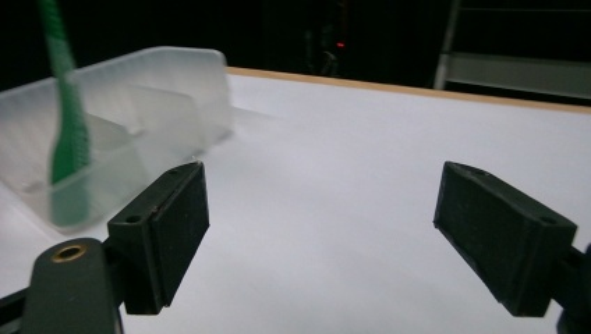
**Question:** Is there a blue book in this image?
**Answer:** no

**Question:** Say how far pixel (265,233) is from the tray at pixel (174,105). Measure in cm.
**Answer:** 18.7

